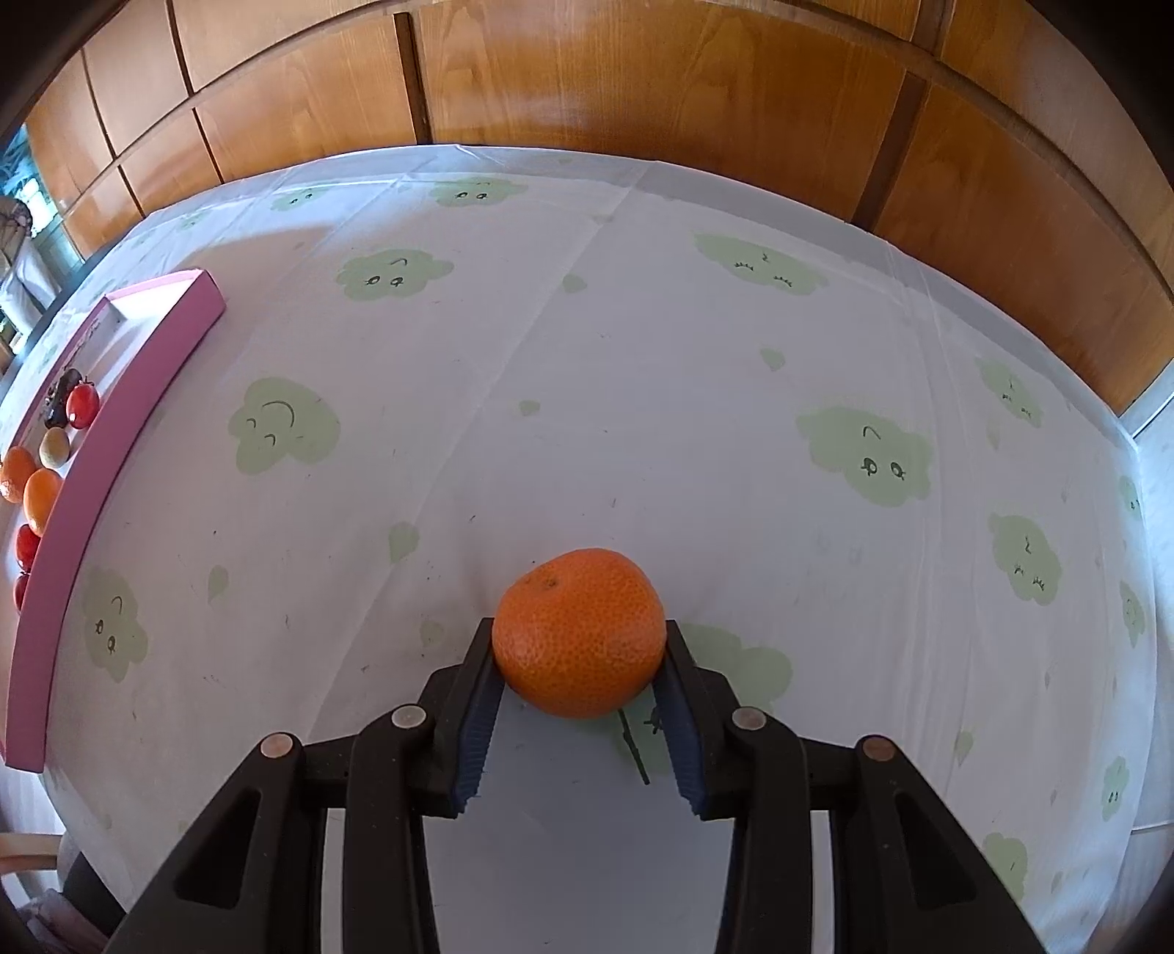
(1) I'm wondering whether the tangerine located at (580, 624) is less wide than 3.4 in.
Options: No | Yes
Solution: Yes
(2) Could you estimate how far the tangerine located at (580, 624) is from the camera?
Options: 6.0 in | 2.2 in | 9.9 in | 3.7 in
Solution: 3.7 in
